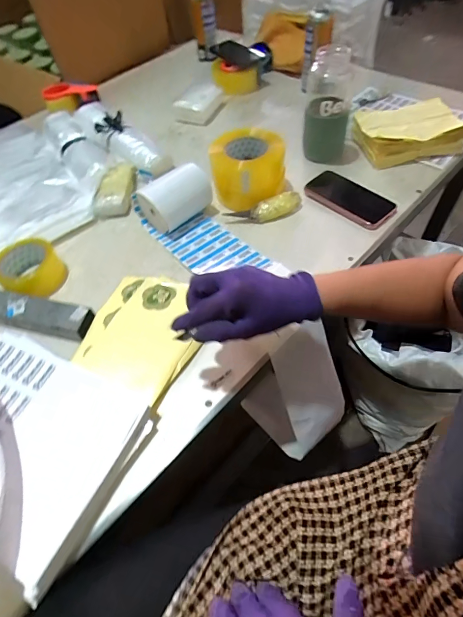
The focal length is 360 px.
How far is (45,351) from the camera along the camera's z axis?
0.500 meters

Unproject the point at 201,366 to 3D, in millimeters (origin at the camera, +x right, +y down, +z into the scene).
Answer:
(-42, 81, 501)

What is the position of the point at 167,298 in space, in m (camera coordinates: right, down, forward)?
(-0.098, -0.016, 0.550)

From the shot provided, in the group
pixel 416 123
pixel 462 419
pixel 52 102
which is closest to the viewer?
pixel 462 419

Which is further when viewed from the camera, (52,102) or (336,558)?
(52,102)

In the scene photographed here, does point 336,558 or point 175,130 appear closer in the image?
point 336,558

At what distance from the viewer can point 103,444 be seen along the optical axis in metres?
0.432

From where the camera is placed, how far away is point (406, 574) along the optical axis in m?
0.297

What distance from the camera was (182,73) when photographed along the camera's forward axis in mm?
855

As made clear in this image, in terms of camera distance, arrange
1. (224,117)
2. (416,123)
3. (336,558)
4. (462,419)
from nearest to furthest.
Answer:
1. (462,419)
2. (336,558)
3. (416,123)
4. (224,117)

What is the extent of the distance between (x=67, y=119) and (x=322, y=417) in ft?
2.776

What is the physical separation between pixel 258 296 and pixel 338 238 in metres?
0.303

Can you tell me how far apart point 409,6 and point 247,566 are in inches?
102.19

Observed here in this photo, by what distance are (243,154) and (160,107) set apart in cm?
33.0

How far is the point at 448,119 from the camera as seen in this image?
0.717 m

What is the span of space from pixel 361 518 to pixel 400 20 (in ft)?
7.743

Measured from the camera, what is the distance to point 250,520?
0.394m

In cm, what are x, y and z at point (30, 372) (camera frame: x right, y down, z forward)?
(-26.7, 8.5, 47.6)

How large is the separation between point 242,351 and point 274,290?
133 mm

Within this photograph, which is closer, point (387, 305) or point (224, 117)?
point (387, 305)

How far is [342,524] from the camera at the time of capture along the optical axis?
1.257 feet

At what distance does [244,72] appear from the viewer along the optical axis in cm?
89.4

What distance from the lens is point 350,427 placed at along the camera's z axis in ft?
2.844
